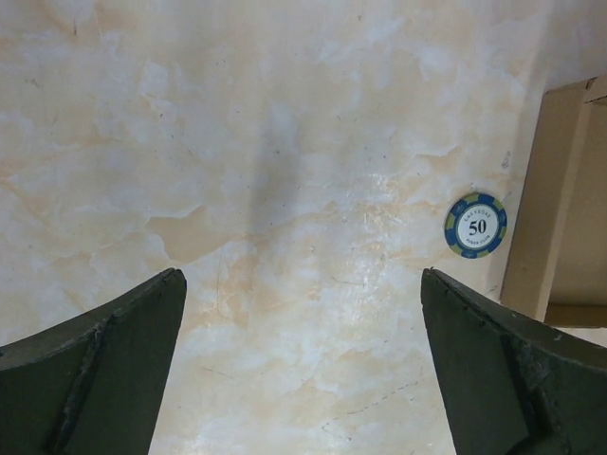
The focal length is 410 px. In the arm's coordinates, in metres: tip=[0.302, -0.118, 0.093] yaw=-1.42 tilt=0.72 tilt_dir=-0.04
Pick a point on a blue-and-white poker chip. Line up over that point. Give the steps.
Blue-and-white poker chip: at (477, 215)
Where the gripper would land: (277, 239)
Error right in the picture ≈ 0.120 m
Error up in the picture ≈ 0.011 m
Picture right, in the arm's axes = (cos(yaw), sin(yaw)) = (cos(-1.42), sin(-1.42)) = (0.150, -0.989)
Picture up, in the arm's axes = (-sin(yaw), cos(yaw)) = (0.989, 0.150)
Move = error right × picture right + error up × picture up = 0.120 × (0.150, -0.989) + 0.011 × (0.989, 0.150) = (0.029, -0.117) m
Goal = tip + move = (0.302, -0.118) + (0.029, -0.117) = (0.331, -0.235) m
Distance to move = √(0.029² + (-0.117)²) = 0.121 m
Lined up before moving (within 0.02 m)? 0.121 ≥ 0.02, so no
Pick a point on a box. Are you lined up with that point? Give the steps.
Box: at (597, 274)
Where the gripper would land: (277, 239)
Error right in the picture ≈ 0.216 m
Error up in the picture ≈ -0.031 m
Picture right, in the arm's axes = (cos(yaw), sin(yaw)) = (cos(-1.42), sin(-1.42)) = (0.150, -0.989)
Picture up, in the arm's axes = (-sin(yaw), cos(yaw)) = (0.989, 0.150)
Move = error right × picture right + error up × picture up = 0.216 × (0.150, -0.989) + (-0.031) × (0.989, 0.150) = (0.002, -0.218) m
Goal = tip + move = (0.302, -0.118) + (0.002, -0.218) = (0.304, -0.336) m
Distance to move = √(0.002² + (-0.218)²) = 0.218 m
Lined up (within 0.02 m)? 0.218 ≥ 0.02, so no
